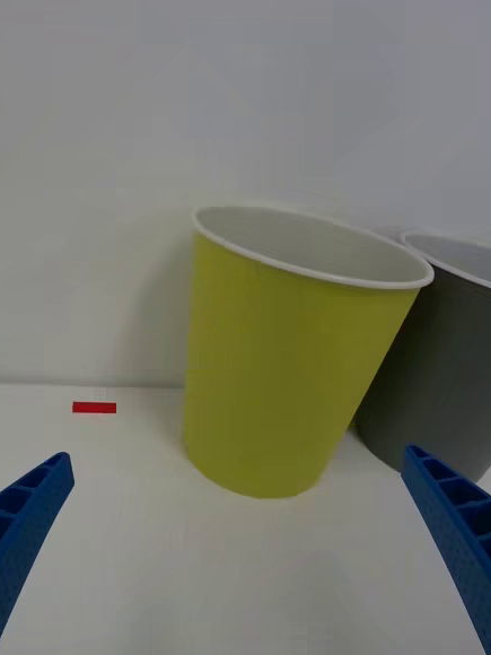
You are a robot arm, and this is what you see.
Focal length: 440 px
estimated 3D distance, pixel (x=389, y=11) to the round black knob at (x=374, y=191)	Not in this picture
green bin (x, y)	(x=277, y=367)
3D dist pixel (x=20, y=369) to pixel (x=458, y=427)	0.463 meters
